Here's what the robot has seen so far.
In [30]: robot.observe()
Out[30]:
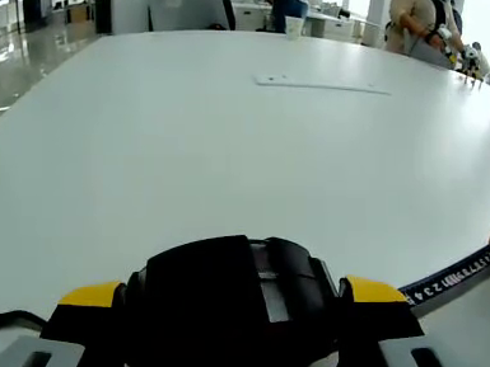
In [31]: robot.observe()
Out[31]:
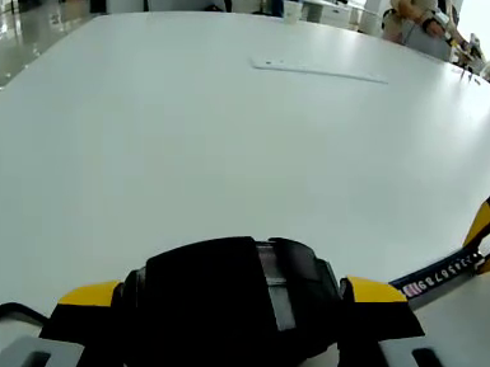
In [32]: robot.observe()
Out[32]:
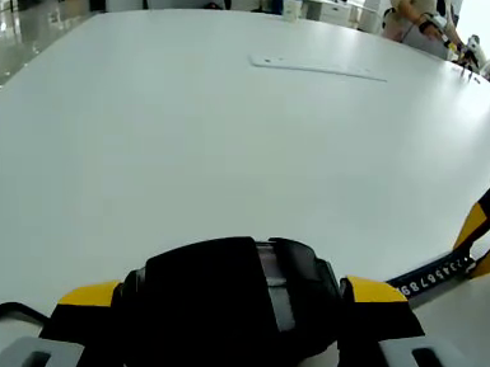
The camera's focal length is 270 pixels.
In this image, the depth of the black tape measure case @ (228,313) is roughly 69 millimetres.
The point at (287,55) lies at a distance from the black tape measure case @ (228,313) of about 549 millimetres.
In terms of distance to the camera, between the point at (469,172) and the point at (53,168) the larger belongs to the point at (469,172).
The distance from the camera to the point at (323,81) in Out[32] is 440 millimetres.
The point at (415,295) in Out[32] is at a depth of 150 millimetres.
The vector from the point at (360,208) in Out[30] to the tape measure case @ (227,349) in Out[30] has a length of 197 millimetres.
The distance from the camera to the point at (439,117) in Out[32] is 423 millimetres.
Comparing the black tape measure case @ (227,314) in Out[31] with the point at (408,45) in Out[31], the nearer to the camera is the black tape measure case @ (227,314) in Out[31].
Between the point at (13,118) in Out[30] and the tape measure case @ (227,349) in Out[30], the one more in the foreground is the tape measure case @ (227,349) in Out[30].
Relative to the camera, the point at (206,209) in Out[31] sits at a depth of 203 millimetres.
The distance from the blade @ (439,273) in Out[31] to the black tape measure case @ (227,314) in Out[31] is 182 millimetres.
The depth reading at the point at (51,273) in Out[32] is 139 millimetres.
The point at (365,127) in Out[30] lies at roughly 366 millimetres from the camera.
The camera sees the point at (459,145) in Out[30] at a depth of 368 millimetres.
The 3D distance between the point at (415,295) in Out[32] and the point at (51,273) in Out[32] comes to 245 millimetres.
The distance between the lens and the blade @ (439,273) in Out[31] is 161 millimetres.
